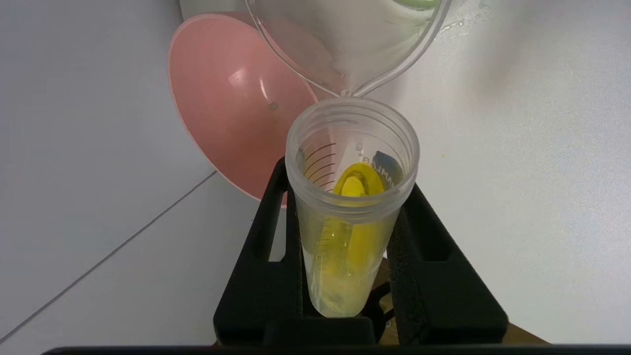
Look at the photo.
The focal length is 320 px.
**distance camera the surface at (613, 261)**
Around 220 mm

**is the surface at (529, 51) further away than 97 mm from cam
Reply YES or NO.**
YES

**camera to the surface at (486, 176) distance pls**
Around 236 mm

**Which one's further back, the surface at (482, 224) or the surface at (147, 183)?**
The surface at (147, 183)

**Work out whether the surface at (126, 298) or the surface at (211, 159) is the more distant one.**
The surface at (126, 298)

